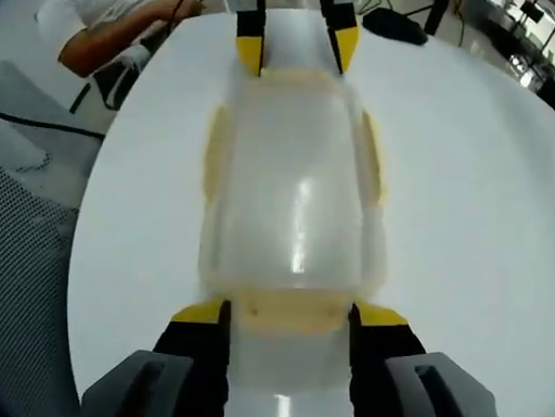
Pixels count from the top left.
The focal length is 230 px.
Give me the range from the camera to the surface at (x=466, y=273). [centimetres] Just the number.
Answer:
12.1
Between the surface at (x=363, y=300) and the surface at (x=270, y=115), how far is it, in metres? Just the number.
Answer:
0.146
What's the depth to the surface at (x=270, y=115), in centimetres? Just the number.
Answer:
16.8
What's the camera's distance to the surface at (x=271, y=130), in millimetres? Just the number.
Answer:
163
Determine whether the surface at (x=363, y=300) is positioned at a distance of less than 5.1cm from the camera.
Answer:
no
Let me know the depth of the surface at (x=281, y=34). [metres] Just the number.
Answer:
0.216
